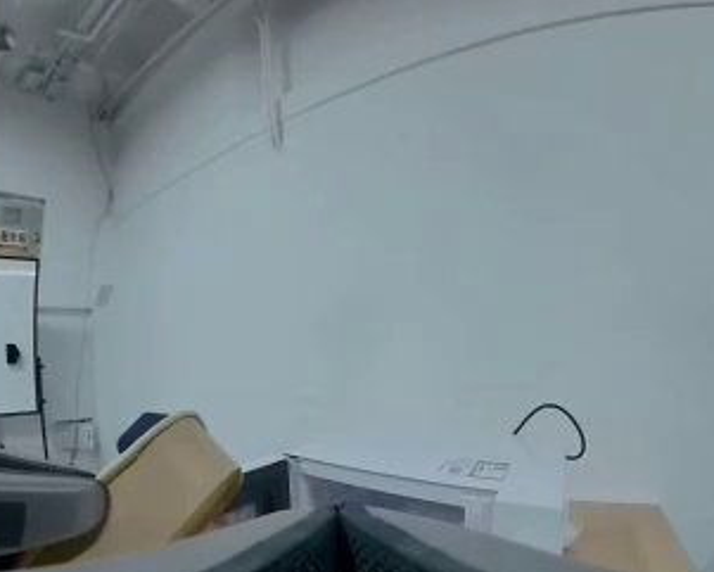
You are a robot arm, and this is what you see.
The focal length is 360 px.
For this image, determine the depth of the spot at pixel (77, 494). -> About 0.113 m.
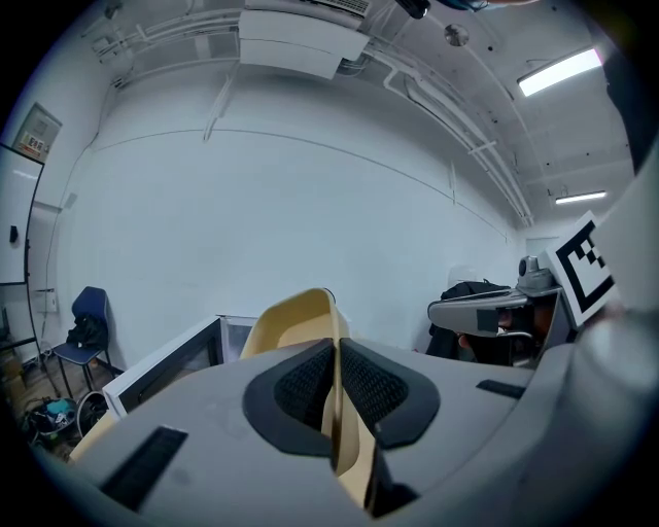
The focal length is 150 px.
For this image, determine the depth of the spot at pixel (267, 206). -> About 0.927 m.
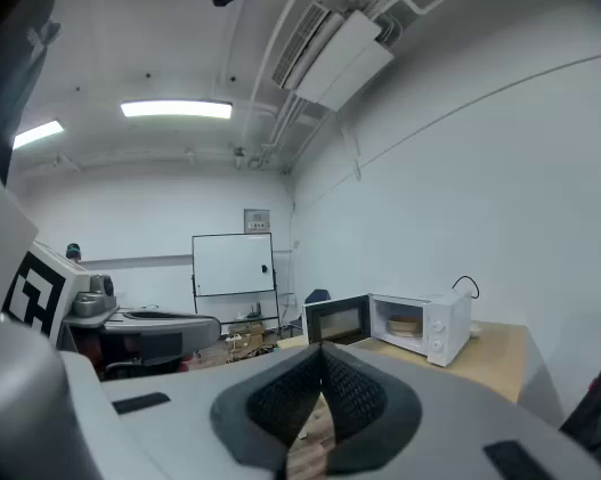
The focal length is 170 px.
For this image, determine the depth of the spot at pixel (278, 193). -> About 3.137 m.
